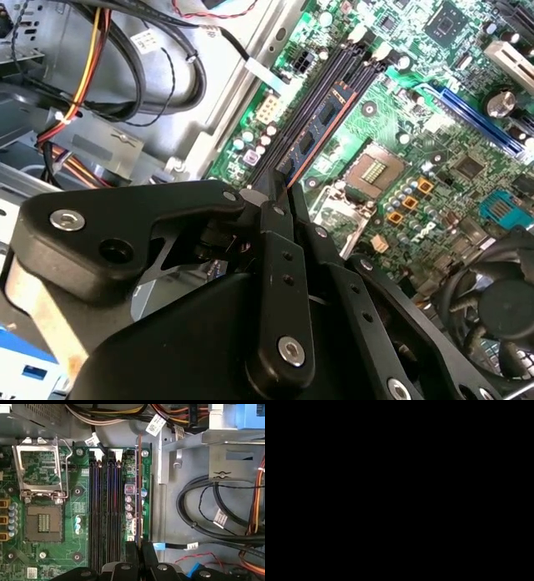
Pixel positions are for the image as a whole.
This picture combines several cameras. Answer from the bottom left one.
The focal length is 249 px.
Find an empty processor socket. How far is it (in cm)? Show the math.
Position in the image: (43, 523)
Edges: (26, 523), (61, 523)
Apparent span = 61 - 26 = 35 px
Actual span ≈ 4.0 cm
Depth = focal length · actual span / apparent span = 249 · 4.0 / 35 = 28.5 cm
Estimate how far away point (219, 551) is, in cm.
29.0
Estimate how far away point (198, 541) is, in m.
0.293
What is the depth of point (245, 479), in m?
0.234
